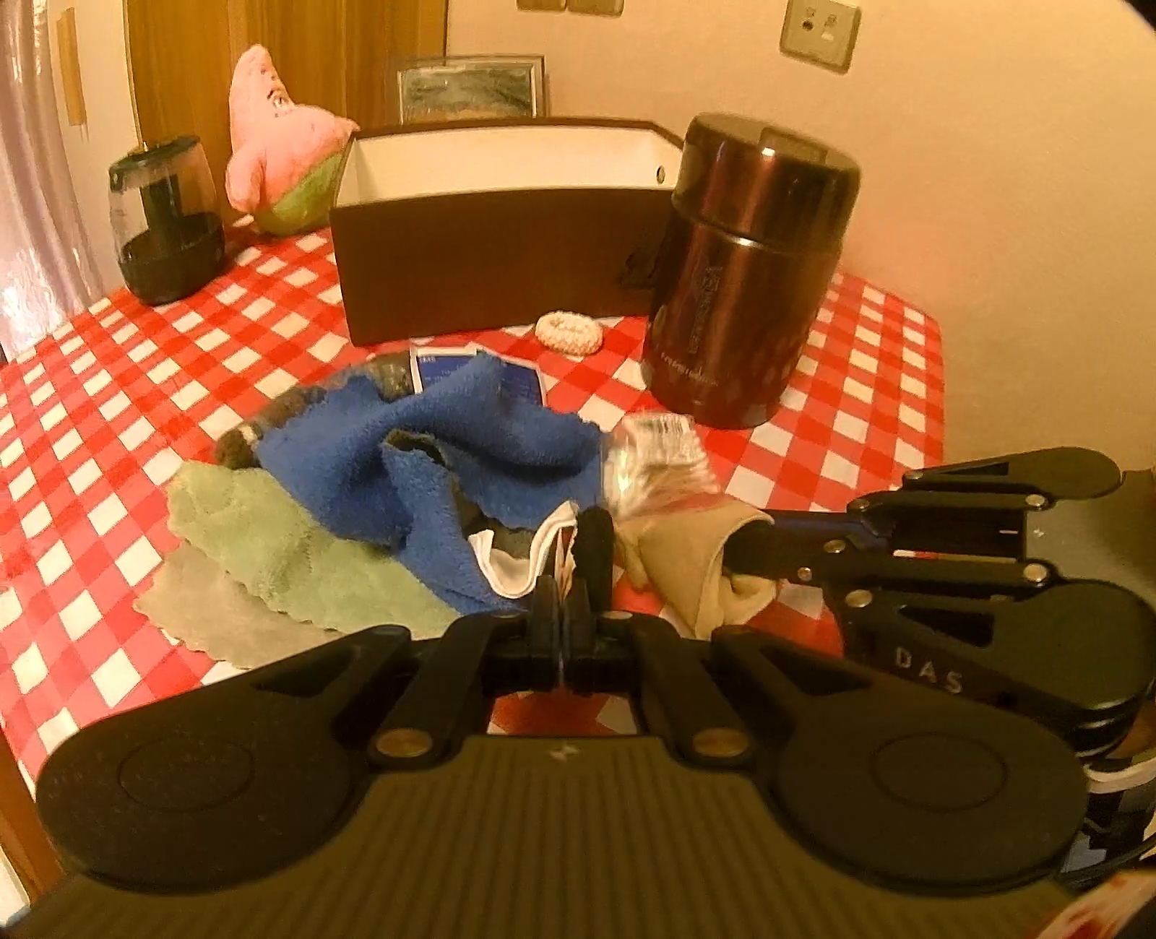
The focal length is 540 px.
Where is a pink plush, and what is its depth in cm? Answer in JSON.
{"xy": [279, 163], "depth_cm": 44.6}
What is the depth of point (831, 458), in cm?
35.3
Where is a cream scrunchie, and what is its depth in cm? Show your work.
Pixel: (568, 336)
Edges: (537, 320), (600, 347)
Size in pixels = √((600 − 537)² + (347 − 320)²) = 69 px
Actual size ≈ 5.3 cm
Distance = focal length × actual size / size in pixels = 540 × 5.3 / 69 = 41.5 cm
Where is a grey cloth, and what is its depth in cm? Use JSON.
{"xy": [210, 607], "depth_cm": 23.0}
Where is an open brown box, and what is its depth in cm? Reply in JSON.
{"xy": [506, 239], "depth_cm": 36.0}
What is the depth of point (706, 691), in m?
0.071
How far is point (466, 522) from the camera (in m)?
0.229
